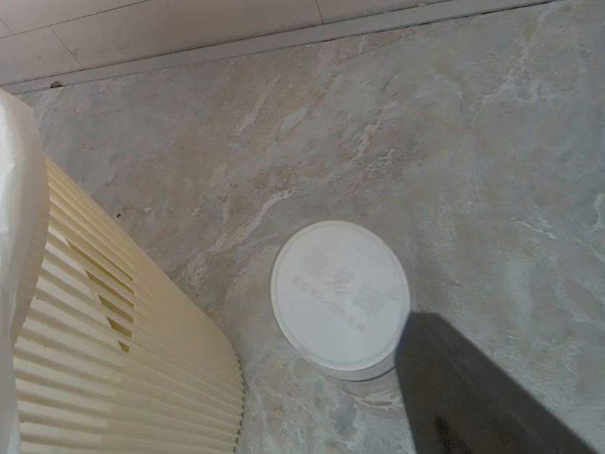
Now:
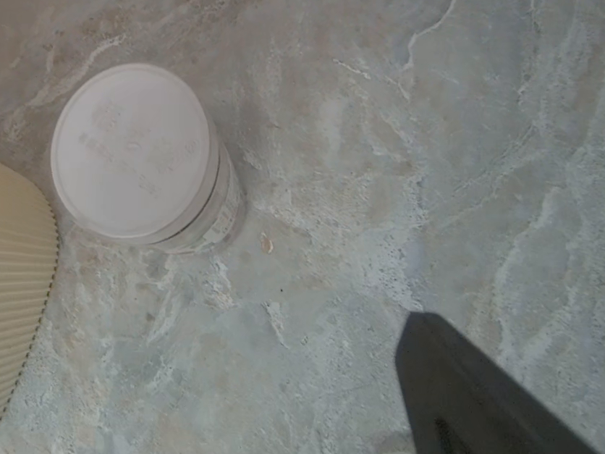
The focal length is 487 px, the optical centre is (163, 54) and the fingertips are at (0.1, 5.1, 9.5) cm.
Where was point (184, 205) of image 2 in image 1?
[393, 346]
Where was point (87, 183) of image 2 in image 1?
[304, 320]
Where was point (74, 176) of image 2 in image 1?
[291, 313]
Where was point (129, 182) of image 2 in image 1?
[340, 321]
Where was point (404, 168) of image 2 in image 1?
out of view
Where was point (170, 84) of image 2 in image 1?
[367, 237]
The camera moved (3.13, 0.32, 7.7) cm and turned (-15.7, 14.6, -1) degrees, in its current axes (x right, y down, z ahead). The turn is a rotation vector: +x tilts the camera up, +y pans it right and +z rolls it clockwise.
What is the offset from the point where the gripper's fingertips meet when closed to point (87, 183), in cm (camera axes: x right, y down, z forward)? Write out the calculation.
In image 1: (304, 320)
Lens distortion: small
Without the rotation = (304, 320) rotated by (15.7, -14.6, 1) degrees = (165, 160)
Disparity in x = 165 - 87 = 78 px
Pixels from centre = 165 - 163 = 2 px
Depth = (focal length · move right - pixels from centre · move ahead) / disparity = (487 · 3.13 - 2 · 7.7) / 78 = (1524.31 - 15.4) / 78 = 1508.91 / 78 = 19.3 cm
Right of the camera ≈ -3.0 cm
Down from the camera ≈ 4.7 cm
From the fingertips = (right, down, depth) - fingertips = (-3.0, 4.7, 19.3) - (0.1, 5.1, 9.5) = (-3.1, -0.4, 9.8) cm
Between the fingers? no
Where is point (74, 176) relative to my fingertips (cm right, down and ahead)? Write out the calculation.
In image 1: (291, 313)
Lens distortion: small
Without the rotation = (291, 313) rotated by (15.7, -14.6, 1) degrees = (155, 156)
Disparity in x = 155 - 74 = 81 px
Pixels from centre = 155 - 163 = -8 px
Depth = (focal length · move right - pixels from centre · move ahead) / disparity = (487 · 3.13 - (-8) · 7.7) / 81 = (1524.31 - (-61.6)) / 81 = 1585.91 / 81 = 19.6 cm
Right of the camera ≈ -3.6 cm
Down from the camera ≈ 4.5 cm
From the fingertips = (right, down, depth) - fingertips = (-3.6, 4.5, 19.6) - (0.1, 5.1, 9.5) = (-3.7, -0.6, 10.1) cm
Between the fingers? no
